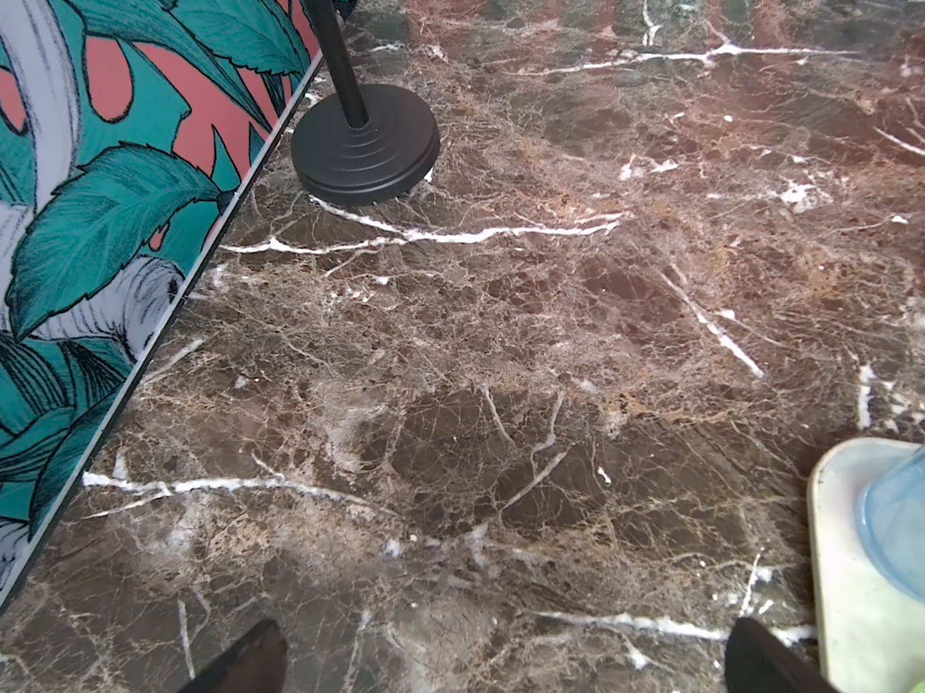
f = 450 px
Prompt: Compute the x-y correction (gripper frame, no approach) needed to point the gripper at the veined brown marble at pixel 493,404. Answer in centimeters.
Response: 0.1 cm to the left; 3.7 cm down

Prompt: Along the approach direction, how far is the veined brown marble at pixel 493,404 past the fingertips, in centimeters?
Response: 16.7 cm

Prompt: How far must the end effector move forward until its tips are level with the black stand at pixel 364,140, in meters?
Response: 0.313 m

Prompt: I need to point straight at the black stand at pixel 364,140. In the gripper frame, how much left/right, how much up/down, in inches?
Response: 3.8 in to the left; 3.6 in up

